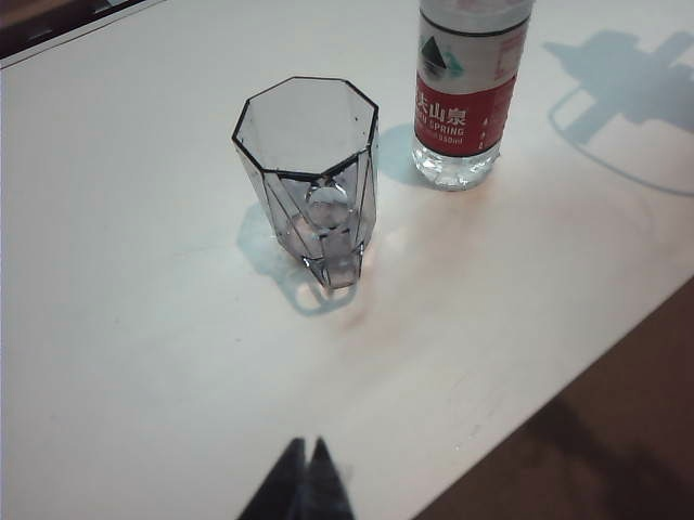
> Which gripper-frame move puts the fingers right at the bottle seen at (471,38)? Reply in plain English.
The hand-frame displacement from the fingertips to the bottle is 2.7 in right, 2.2 in up and 8.9 in forward.
